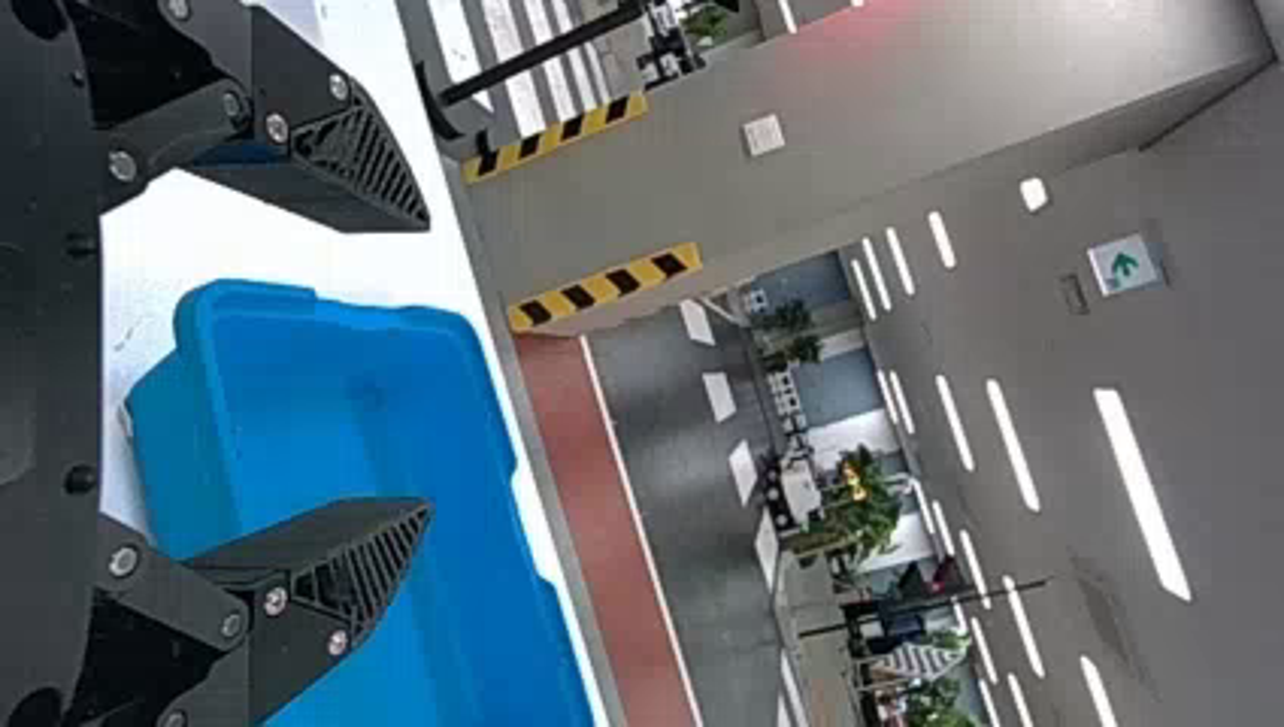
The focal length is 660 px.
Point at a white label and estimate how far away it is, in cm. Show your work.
Location: (1125, 268)
Edges: (1118, 240), (1132, 289)
Apparent span = √((1132 − 1118)² + (289 − 240)²) = 51 px
Actual span ≈ 23.3 cm
Distance = focal length × actual span / apparent span = 660 × 23.3 / 51 = 301.5 cm
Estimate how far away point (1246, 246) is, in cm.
240.9
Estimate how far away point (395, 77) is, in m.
0.669
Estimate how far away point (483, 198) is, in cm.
266.0
